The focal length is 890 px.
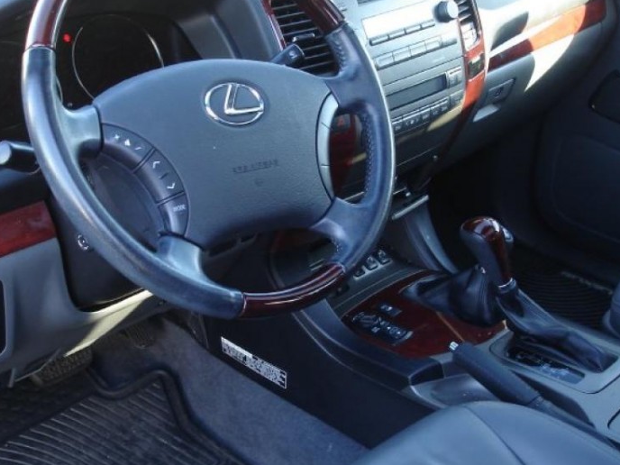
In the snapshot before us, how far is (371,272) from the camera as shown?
2276mm

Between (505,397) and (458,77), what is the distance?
803 millimetres

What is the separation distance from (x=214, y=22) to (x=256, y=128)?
1.54 ft

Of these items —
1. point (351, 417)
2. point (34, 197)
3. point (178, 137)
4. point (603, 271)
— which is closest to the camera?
point (178, 137)

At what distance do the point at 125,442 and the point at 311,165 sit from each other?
105 centimetres

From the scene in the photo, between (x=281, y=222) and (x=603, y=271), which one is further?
(x=603, y=271)

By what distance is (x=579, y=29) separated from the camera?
255 centimetres

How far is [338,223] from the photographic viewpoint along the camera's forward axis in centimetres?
142

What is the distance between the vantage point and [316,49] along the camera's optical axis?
179cm

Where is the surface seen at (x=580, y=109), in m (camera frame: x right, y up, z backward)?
(0.83, 0.38, -2.76)

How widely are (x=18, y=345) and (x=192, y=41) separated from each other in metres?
0.68

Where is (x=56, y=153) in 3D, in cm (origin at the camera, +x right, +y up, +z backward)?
(-32, 10, -113)

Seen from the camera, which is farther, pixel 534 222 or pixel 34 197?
pixel 534 222

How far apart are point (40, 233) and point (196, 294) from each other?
58 centimetres

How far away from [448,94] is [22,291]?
1.07 meters

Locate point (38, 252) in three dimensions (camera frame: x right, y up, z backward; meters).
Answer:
(-0.50, -0.04, -1.63)

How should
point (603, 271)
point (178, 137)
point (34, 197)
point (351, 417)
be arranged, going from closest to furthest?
1. point (178, 137)
2. point (34, 197)
3. point (351, 417)
4. point (603, 271)

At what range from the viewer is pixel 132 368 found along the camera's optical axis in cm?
231

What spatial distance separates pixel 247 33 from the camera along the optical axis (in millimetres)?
1715

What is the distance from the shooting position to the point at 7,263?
158cm

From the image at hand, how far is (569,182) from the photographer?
2830 mm

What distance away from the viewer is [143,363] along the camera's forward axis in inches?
91.5

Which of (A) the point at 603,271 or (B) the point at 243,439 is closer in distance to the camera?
(B) the point at 243,439
